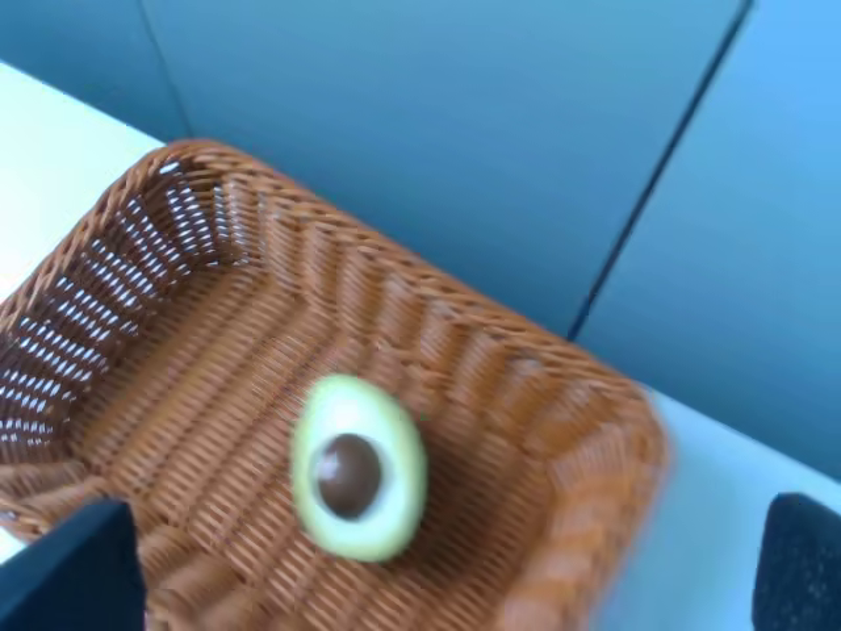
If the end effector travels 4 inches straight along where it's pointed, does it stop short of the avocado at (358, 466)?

yes

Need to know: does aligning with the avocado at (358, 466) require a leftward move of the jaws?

yes

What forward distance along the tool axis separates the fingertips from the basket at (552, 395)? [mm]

247 millimeters

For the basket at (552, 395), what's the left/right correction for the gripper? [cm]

6.9 centimeters right

